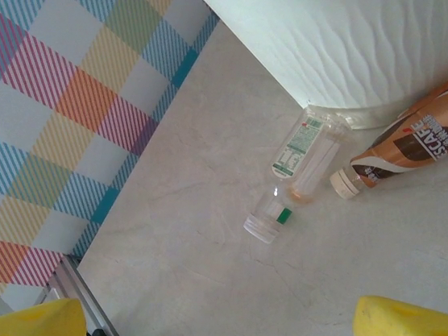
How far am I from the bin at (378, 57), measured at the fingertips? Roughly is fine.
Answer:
26 centimetres
